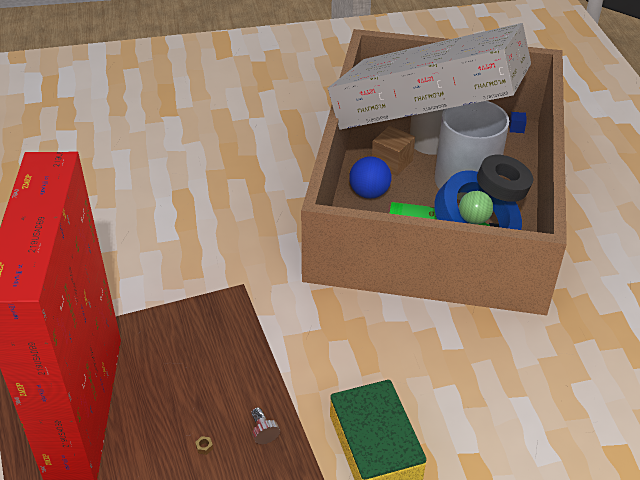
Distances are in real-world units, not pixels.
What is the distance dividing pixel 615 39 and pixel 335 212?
2229mm

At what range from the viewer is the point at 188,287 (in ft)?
3.675

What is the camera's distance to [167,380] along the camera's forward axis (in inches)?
39.99

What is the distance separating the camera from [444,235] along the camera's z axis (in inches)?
40.62

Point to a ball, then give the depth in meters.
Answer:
[476, 207], 1.057 meters

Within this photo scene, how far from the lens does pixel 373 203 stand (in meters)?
1.229

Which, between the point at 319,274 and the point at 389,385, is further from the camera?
the point at 319,274

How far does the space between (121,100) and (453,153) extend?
0.533 meters

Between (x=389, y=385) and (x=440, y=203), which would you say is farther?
(x=440, y=203)

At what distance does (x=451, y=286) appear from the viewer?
3.565 ft

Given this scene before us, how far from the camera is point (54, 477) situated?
905 millimetres

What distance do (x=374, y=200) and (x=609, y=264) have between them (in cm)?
31.6

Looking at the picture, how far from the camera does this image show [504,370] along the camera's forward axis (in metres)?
1.032

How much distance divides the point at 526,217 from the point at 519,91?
22.5 cm

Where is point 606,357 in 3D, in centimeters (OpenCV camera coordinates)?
(33.0, 13.5, 104.7)

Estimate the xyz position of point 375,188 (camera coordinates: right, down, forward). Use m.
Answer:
(0.073, -0.068, 1.202)

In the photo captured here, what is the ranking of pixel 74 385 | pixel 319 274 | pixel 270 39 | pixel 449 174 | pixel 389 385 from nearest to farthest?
pixel 74 385, pixel 389 385, pixel 319 274, pixel 449 174, pixel 270 39

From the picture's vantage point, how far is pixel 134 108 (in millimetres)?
1385
